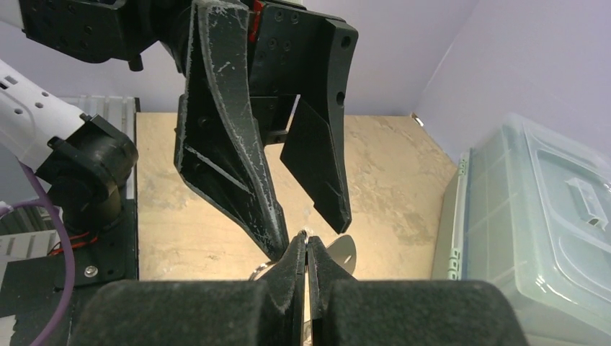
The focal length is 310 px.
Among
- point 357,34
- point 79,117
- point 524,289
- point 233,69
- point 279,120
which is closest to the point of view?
point 233,69

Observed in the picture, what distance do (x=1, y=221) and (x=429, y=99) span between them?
941mm

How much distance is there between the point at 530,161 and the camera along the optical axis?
43.8 cm

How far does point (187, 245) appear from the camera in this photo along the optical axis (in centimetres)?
44.1

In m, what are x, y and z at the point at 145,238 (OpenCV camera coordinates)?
(-0.230, 0.086, 0.432)

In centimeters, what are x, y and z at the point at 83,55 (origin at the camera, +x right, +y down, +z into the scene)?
(-16.5, -8.8, 22.4)

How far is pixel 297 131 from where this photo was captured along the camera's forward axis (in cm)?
20.7

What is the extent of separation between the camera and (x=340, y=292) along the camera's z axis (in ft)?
0.11

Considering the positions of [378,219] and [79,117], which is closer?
[79,117]

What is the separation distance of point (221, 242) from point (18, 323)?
227mm

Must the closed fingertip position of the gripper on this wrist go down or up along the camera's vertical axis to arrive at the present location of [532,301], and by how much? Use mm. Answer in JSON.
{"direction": "down", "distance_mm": 78}

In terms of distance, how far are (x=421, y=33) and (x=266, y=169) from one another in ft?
2.49

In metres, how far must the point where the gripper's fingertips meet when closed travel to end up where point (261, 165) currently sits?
0.05

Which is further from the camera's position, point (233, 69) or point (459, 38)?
point (459, 38)

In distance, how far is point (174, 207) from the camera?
478 millimetres

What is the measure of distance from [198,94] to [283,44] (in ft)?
0.17

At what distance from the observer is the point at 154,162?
53.2 centimetres

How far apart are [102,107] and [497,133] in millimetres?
732

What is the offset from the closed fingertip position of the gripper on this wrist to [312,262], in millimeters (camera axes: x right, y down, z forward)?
(3, -7, -42)

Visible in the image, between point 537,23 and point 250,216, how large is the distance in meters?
0.76

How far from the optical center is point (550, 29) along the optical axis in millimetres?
615

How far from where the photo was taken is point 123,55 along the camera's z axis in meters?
0.22

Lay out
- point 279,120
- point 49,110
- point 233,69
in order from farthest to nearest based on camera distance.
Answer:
point 49,110
point 279,120
point 233,69

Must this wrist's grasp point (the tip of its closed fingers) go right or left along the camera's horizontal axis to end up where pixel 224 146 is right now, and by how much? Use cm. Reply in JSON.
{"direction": "left", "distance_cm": 4.5}

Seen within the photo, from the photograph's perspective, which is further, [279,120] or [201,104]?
[279,120]

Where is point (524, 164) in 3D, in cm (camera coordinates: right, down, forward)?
(29.6, -1.6, 43.0)

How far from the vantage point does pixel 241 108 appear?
0.15 meters
